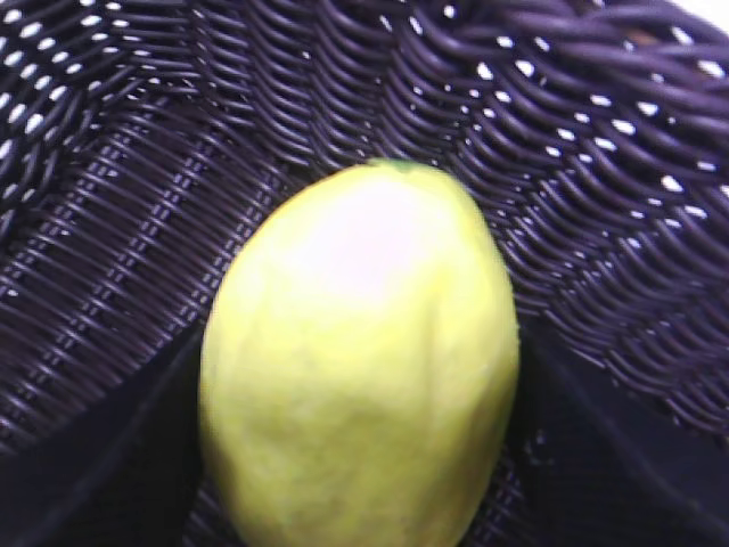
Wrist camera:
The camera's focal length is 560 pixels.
Locate the fruit with one point.
x=359, y=365
Is distance camera to the spot at pixel x=662, y=426 smaller than 6 cm? Yes or no?
No
